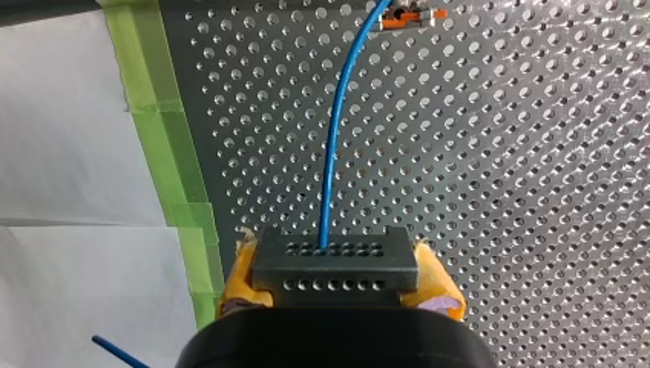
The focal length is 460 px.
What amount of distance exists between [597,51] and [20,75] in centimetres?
49.8

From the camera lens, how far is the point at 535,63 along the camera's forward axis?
372 mm

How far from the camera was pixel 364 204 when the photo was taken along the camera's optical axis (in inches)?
17.34

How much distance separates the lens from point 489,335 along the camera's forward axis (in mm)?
489

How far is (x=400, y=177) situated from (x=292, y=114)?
0.115 metres

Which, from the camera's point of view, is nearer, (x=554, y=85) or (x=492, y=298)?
(x=554, y=85)

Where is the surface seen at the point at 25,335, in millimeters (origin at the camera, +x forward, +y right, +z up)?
(591, -386, -177)

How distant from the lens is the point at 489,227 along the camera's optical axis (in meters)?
0.437

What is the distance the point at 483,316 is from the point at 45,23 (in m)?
0.501

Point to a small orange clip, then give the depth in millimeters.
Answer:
(411, 16), 220 millimeters

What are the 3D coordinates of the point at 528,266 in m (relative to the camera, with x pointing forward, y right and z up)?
(0.455, 0.197, -0.068)

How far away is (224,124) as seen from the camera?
423 millimetres

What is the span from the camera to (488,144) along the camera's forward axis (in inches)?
15.90

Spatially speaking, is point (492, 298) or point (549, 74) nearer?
point (549, 74)

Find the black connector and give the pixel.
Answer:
(334, 266)

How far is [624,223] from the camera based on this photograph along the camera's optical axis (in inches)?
16.62

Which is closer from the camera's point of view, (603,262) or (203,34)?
(203,34)

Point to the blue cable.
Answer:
[330, 144]

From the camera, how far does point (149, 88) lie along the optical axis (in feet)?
1.362

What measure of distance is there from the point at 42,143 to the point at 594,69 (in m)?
0.501
